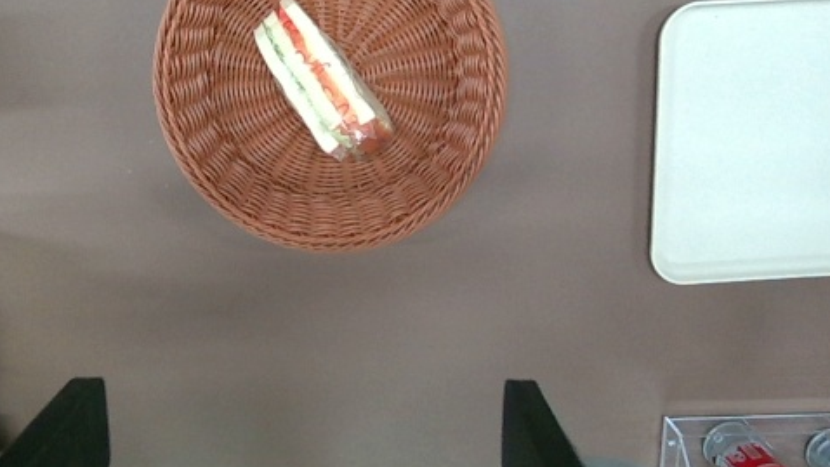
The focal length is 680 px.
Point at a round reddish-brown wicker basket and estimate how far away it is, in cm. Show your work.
Pixel: (200, 148)
Opposite edges: (153, 74), (507, 74)
Span in pixels = 507 − 153 = 354 px
True span ≈ 29.4 cm
Distance = focal length × true span / span in pixels = 680 × 29.4 / 354 = 56.5 cm
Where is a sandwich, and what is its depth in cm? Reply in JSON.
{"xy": [320, 82], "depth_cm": 51.5}
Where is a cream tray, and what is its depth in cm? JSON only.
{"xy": [790, 138], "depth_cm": 62.2}
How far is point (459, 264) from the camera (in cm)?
65.6
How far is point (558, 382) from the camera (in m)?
0.684
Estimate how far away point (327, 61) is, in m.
0.521
